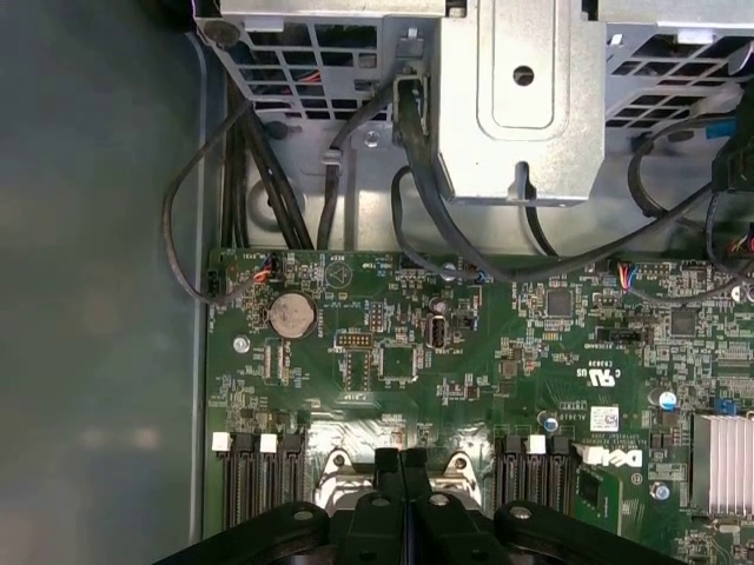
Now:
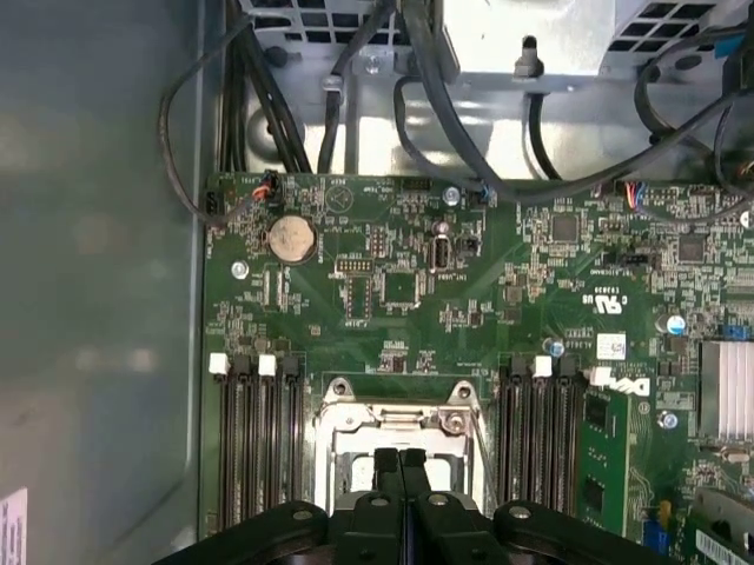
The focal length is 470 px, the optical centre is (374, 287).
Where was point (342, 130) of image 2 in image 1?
[341, 201]
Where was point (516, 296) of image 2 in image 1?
[511, 369]
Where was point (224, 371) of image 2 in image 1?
[226, 448]
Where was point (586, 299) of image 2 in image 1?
[580, 373]
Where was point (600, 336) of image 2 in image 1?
[593, 408]
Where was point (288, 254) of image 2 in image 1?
[288, 331]
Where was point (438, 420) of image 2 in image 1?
hidden
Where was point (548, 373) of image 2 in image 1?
[542, 451]
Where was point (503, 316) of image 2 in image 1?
[499, 389]
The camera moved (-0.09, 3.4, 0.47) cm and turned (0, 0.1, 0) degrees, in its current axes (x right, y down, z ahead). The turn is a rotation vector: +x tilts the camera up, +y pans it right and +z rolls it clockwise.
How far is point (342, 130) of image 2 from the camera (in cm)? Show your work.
Same point in image 1: (341, 201)
Lens distortion: small
With the camera's turn undone = (341, 201) rotated by (0, -0.1, 0) degrees = (340, 201)
Shift in y = 201 - 130 = 71 px
Pixels from centre = 201 - 287 = -86 px
Depth = (focal length · move down - pixels from centre · move ahead) / shift = (470 · 3.4 - (-86) · 0.47) / 71 = (1598 - (-40.42)) / 71 = 1638.42 / 71 = 23.1 cm
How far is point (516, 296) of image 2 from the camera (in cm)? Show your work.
Same point in image 1: (511, 369)
Lens distortion: small
With the camera's turn undone = (511, 369) rotated by (0, -0.1, 0) degrees = (510, 369)
Shift in y = 369 - 296 = 73 px
Pixels from centre = 369 - 287 = 82 px
Depth = (focal length · move down - pixels from centre · move ahead) / shift = (470 · 3.4 - 82 · 0.47) / 73 = (1598 - 38.54) / 73 = 1559.46 / 73 = 21.4 cm
